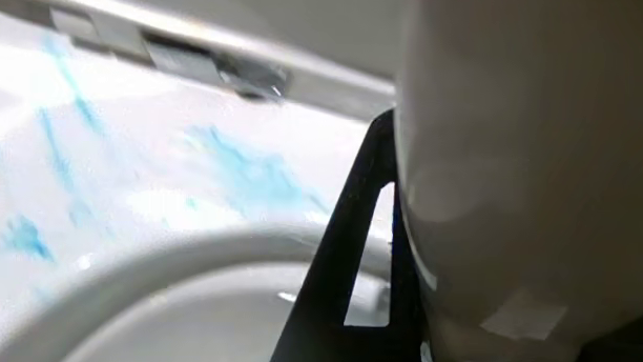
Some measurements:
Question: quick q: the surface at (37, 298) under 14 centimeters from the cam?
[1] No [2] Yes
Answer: 1

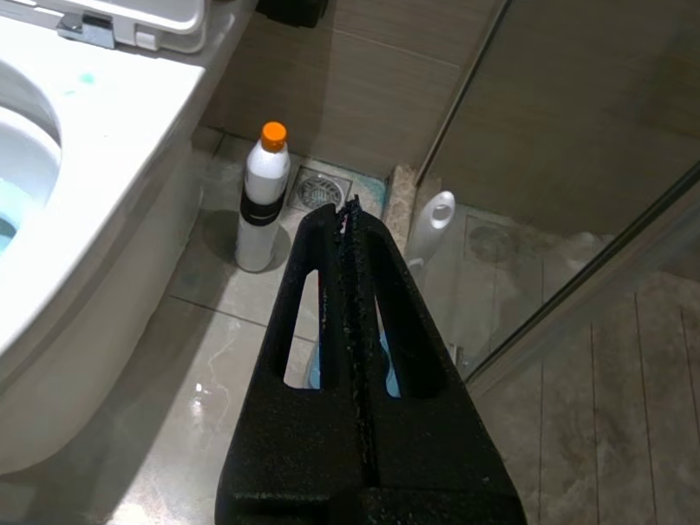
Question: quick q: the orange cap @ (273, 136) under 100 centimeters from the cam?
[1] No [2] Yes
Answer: 2

